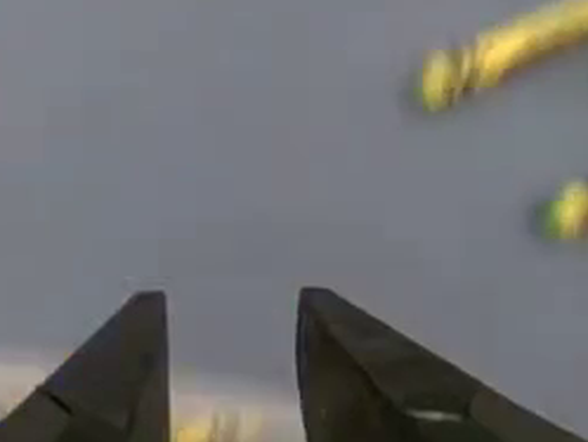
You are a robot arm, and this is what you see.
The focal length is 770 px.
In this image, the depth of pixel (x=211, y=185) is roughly 7.4 in.
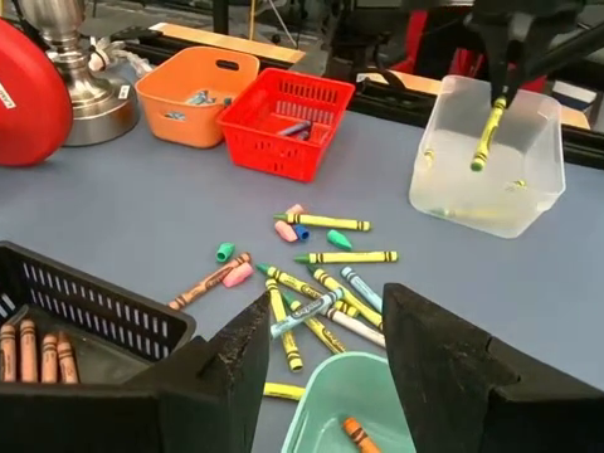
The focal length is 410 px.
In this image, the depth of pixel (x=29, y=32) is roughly 16.3 in.
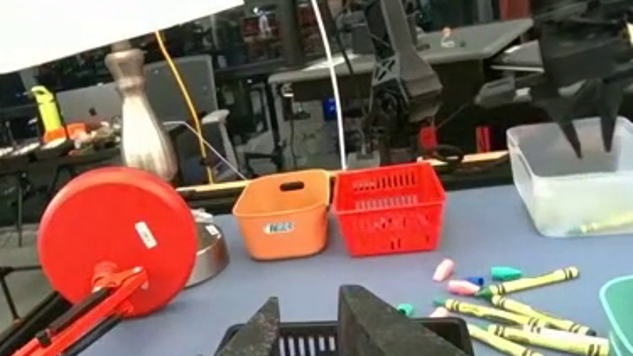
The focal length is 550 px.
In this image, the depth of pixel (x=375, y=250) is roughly 22.7 in.
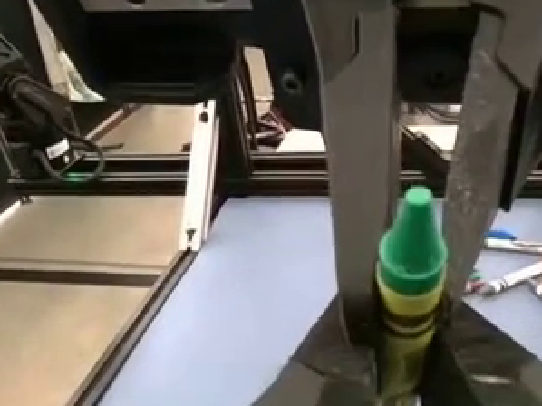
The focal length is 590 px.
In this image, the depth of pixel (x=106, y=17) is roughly 6.1 in.
